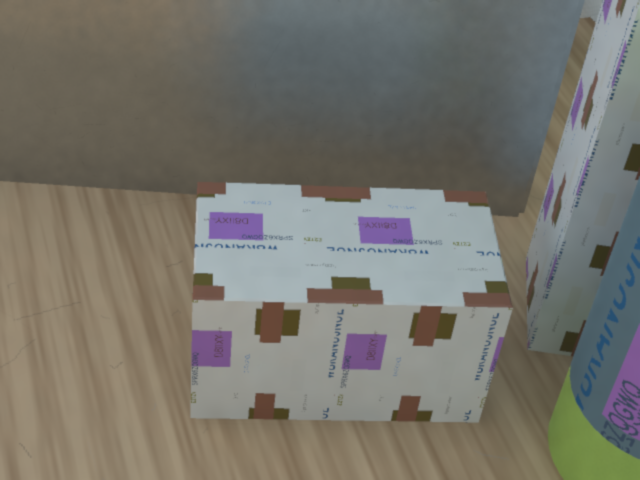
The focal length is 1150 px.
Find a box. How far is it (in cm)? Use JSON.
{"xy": [344, 303], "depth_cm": 43.6}
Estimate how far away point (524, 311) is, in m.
0.544
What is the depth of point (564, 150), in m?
0.505
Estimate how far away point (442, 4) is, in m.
0.505
